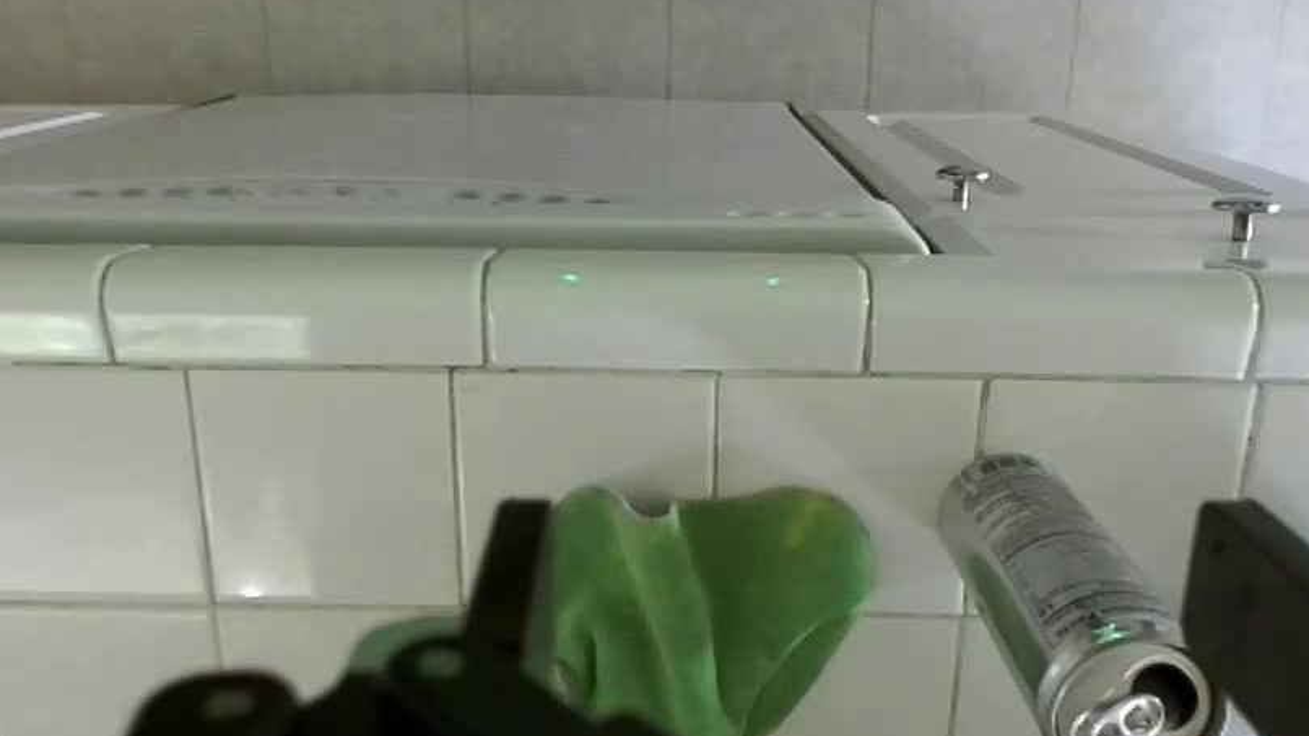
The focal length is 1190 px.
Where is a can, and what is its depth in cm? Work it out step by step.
Position in the image: (1129, 715)
Endpoints: (1006, 656), (1143, 583)
Size in pixels = sqrt((1143 - 1006)**2 + (656 - 583)**2) = 155 px
True size ~ 5.0 cm
Depth = focal length * true size / size in pixels = 1190 * 5.0 / 155 = 38.4 cm
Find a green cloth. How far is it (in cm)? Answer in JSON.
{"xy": [709, 590], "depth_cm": 50.5}
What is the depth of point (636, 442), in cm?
50.3
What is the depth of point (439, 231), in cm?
53.5
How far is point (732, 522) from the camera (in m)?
0.505
